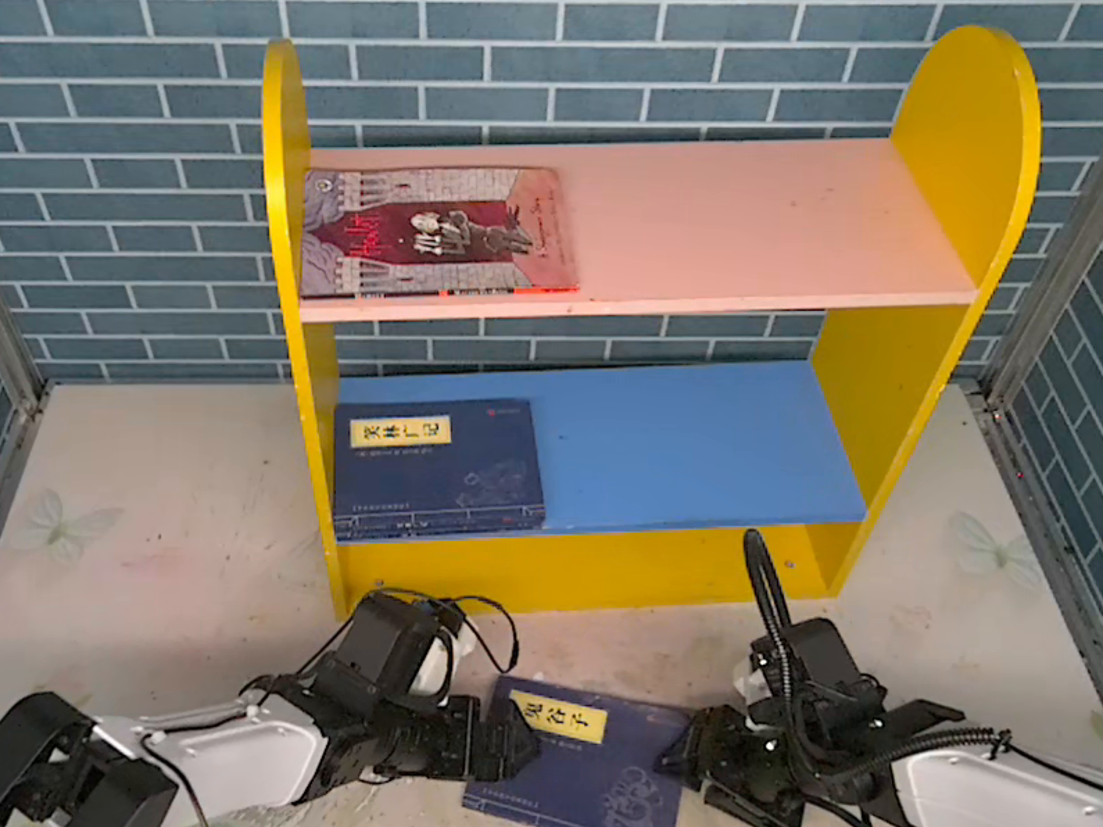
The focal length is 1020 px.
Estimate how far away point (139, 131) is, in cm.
102.9
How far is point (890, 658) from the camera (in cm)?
100.7
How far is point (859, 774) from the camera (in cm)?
66.5
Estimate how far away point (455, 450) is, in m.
0.953
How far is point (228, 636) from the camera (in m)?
1.024
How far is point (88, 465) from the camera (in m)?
1.185
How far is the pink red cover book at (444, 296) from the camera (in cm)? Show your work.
Physical size ≈ 19.5 cm
Endpoints: (307, 299), (580, 292)
Apparent size = √((580 − 307)² + (299 − 292)²) = 273 px
Depth = focal length × physical size ÷ apparent size = 1020 × 19.5 ÷ 273 = 72.9 cm
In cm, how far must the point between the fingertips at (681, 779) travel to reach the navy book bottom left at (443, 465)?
35.3
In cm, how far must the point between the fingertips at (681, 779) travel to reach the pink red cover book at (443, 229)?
51.7
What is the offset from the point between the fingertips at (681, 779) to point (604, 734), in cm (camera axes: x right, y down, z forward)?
-6.5, -3.3, 2.7
